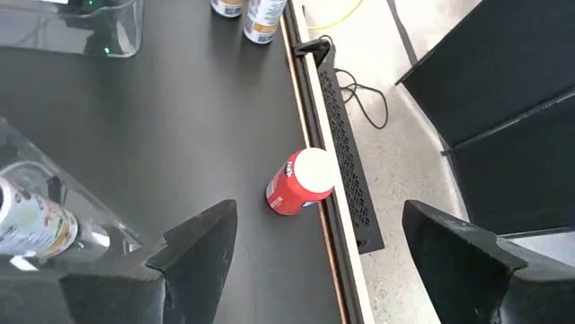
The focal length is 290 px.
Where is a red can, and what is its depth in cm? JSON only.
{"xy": [300, 185], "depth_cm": 32.9}
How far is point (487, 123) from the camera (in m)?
1.487
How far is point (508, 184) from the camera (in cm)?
140.9
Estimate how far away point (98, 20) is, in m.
0.373
